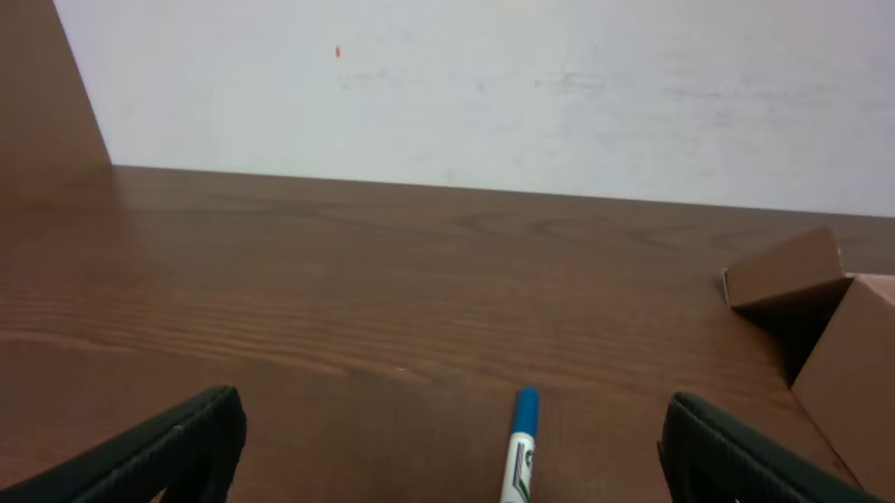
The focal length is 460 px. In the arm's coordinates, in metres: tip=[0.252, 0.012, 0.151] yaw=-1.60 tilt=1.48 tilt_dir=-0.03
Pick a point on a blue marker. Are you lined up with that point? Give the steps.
Blue marker: at (520, 456)
Going straight down, the gripper lands: below the picture
Gap right in the picture ~ 0.045 m
Gap up in the picture ~ 0.098 m
Picture right, in the arm's axes = (cos(yaw), sin(yaw)) = (cos(-1.60), sin(-1.60)) = (-0.029, -1.000)
Picture up, in the arm's axes = (-sin(yaw), cos(yaw)) = (1.000, -0.029)
Move = gap right * picture right + gap up * picture up = 0.045 * (-0.029, -1.000) + 0.098 * (1.000, -0.029) = (0.097, -0.048) m
Target = tip + move = (0.252, 0.012) + (0.097, -0.048) = (0.349, -0.036) m
Distance to move = sqrt(0.097**2 + (-0.048)**2) = 0.108 m
Lined up (within 0.02 m)? 0.108 >= 0.02, so no
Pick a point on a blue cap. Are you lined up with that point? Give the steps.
Blue cap: at (526, 397)
Going straight down, the gripper lands: below the picture
Gap right in the picture ~ 0.056 m
Gap up in the picture ~ 0.148 m
Picture right, in the arm's axes = (cos(yaw), sin(yaw)) = (cos(-1.60), sin(-1.60)) = (-0.029, -1.000)
Picture up, in the arm's axes = (-sin(yaw), cos(yaw)) = (1.000, -0.029)
Move = gap right * picture right + gap up * picture up = 0.056 * (-0.029, -1.000) + 0.148 * (1.000, -0.029) = (0.146, -0.060) m
Target = tip + move = (0.252, 0.012) + (0.146, -0.060) = (0.398, -0.048) m
Distance to move = sqrt(0.146**2 + (-0.060)**2) = 0.158 m
Lined up (within 0.02 m)? 0.158 >= 0.02, so no
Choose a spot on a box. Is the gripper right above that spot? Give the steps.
Box: at (772, 277)
Going straight down, the gripper lands: below the picture
Gap right in the picture ~ 0.253 m
Gap up in the picture ~ 0.228 m
Picture right, in the arm's axes = (cos(yaw), sin(yaw)) = (cos(-1.60), sin(-1.60)) = (-0.029, -1.000)
Picture up, in the arm's axes = (-sin(yaw), cos(yaw)) = (1.000, -0.029)
Move = gap right * picture right + gap up * picture up = 0.253 * (-0.029, -1.000) + 0.228 * (1.000, -0.029) = (0.221, -0.260) m
Target = tip + move = (0.252, 0.012) + (0.221, -0.260) = (0.473, -0.248) m
Distance to move = sqrt(0.221**2 + (-0.260)**2) = 0.341 m
Lined up (within 0.02 m)? 0.341 >= 0.02, so no
